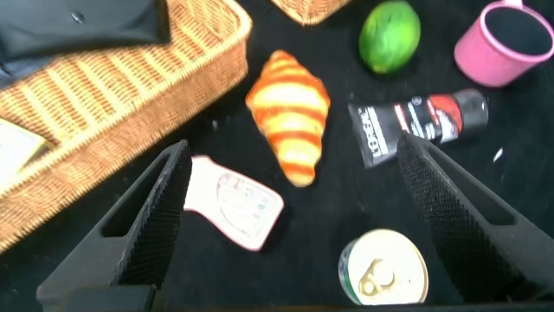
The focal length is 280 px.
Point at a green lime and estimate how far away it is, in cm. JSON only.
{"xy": [391, 30], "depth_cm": 29.9}
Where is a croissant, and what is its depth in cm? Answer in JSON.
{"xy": [287, 98], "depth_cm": 26.6}
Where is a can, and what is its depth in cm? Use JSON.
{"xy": [383, 276], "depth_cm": 22.5}
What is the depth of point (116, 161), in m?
0.258
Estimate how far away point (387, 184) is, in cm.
29.1
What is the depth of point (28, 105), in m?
0.276
